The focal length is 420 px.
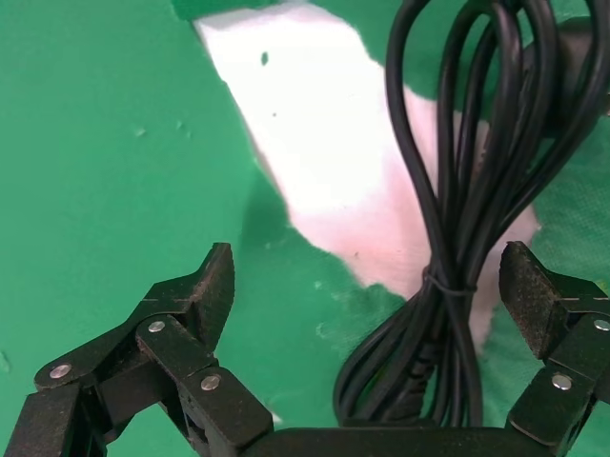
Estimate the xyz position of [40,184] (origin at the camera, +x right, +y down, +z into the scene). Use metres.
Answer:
(-0.149, -0.025, 0.248)

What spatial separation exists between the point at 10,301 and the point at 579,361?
31.8 centimetres

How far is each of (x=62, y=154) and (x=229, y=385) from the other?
20.2cm

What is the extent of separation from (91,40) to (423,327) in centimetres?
20.6

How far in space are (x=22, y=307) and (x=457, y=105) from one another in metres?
0.286

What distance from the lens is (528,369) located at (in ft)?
0.545

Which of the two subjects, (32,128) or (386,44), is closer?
(386,44)

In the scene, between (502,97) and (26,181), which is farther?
(26,181)

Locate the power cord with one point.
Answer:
(457,228)

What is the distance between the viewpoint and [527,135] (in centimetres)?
12.4

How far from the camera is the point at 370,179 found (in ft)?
0.573

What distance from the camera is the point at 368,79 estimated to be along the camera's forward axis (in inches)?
6.52

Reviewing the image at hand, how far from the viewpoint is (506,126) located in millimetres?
124

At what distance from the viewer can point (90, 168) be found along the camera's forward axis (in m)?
0.231

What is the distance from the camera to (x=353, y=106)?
0.170 metres

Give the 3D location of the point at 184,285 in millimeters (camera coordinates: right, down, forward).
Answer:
(-37, 18, 132)

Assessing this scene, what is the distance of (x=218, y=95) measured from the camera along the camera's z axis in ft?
0.631

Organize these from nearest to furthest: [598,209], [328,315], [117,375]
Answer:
[117,375], [598,209], [328,315]
